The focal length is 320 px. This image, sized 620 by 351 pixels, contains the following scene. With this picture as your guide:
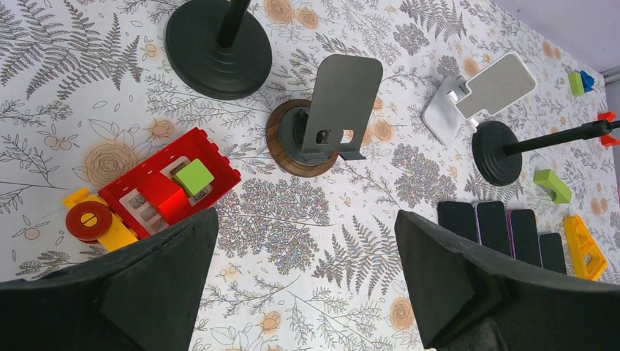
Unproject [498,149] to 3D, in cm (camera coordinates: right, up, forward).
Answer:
(30.8, 4.8, 51.4)

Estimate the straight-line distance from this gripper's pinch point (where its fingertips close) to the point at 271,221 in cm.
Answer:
19.5

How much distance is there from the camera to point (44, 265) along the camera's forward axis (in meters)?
0.25

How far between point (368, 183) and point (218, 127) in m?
0.20

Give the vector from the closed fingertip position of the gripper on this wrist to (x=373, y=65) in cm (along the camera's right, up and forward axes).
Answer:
(5.7, 12.0, 13.0)

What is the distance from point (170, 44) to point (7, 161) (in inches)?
6.63

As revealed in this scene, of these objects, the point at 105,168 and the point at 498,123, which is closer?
the point at 105,168

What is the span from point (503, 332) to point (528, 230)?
564mm

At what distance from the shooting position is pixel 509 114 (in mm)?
576

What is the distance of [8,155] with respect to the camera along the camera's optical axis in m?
0.25

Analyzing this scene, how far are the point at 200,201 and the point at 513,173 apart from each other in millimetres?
503

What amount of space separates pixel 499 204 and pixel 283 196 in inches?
14.42

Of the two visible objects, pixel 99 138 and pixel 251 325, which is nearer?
pixel 99 138

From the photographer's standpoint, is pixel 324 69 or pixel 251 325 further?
pixel 251 325

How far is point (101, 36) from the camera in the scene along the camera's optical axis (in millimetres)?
294

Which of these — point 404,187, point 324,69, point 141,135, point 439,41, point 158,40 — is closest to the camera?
point 324,69

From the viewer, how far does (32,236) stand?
0.25 meters

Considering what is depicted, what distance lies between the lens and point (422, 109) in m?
0.47

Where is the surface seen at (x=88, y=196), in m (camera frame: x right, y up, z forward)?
(-0.175, -0.014, 0.243)

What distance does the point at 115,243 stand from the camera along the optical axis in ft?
0.77

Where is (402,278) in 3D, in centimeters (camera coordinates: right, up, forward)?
(11.7, -12.9, 40.4)

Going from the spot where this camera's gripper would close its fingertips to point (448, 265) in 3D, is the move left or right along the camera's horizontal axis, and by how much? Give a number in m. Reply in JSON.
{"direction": "right", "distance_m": 0.044}

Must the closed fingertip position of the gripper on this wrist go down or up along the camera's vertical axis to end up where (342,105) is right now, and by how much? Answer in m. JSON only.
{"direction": "up", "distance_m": 0.086}

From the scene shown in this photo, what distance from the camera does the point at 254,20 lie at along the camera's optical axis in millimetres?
355

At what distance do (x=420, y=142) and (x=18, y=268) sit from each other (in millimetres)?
459

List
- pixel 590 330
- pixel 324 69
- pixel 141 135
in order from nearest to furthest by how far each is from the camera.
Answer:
1. pixel 590 330
2. pixel 324 69
3. pixel 141 135

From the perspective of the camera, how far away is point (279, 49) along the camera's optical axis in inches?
14.90
